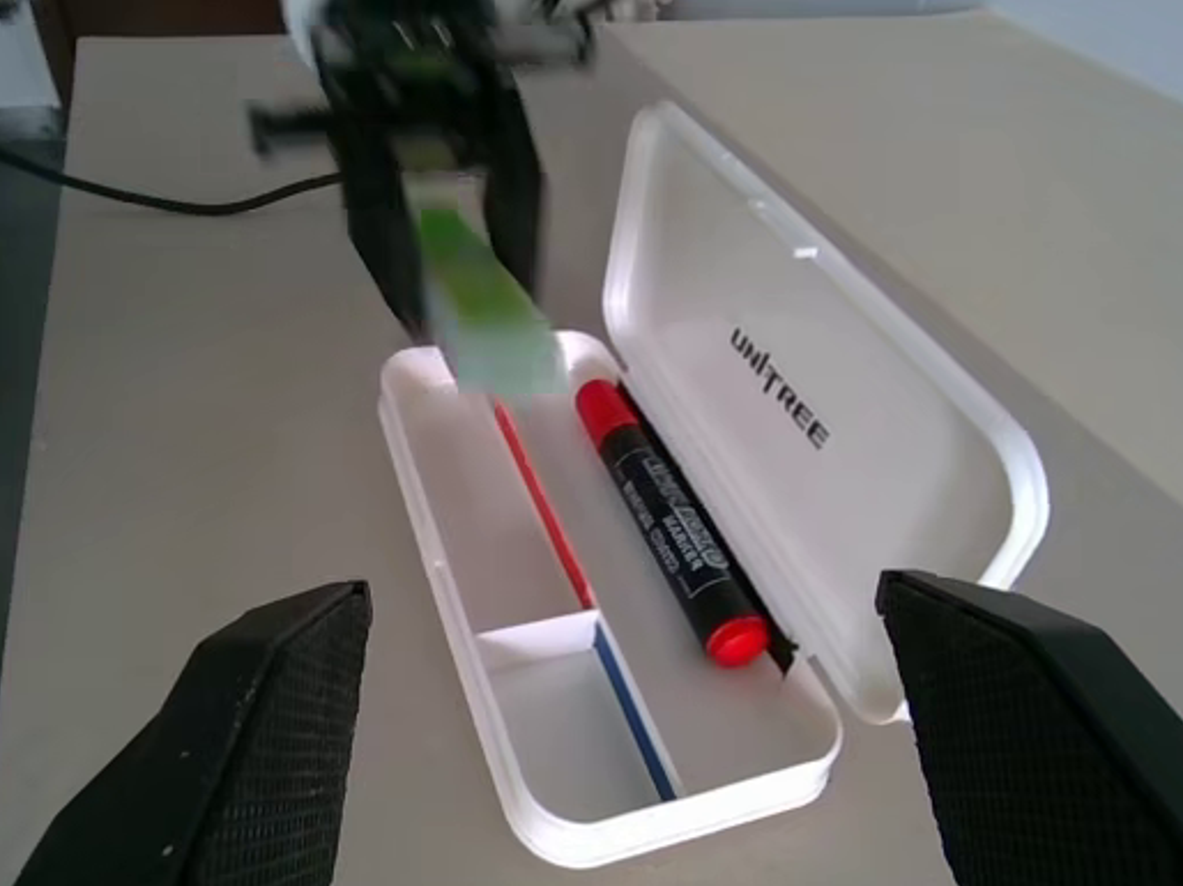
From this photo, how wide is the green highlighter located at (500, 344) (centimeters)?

2.6

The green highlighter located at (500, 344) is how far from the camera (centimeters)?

22.2

